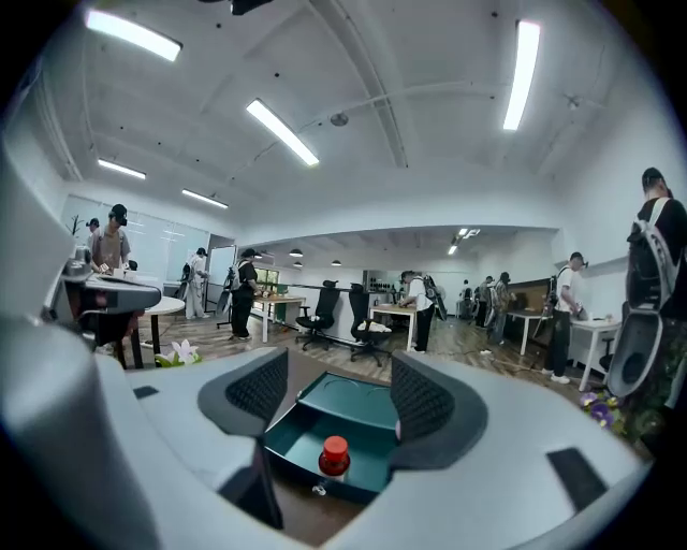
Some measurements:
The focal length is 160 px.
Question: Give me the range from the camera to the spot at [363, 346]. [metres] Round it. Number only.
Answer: 2.55

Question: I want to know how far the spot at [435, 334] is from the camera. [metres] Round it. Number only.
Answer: 3.68

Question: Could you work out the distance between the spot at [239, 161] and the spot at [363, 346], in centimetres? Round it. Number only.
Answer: 457

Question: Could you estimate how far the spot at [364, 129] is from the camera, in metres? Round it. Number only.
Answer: 2.07

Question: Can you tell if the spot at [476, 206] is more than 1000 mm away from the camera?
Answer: yes

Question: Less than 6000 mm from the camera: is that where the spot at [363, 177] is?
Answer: yes

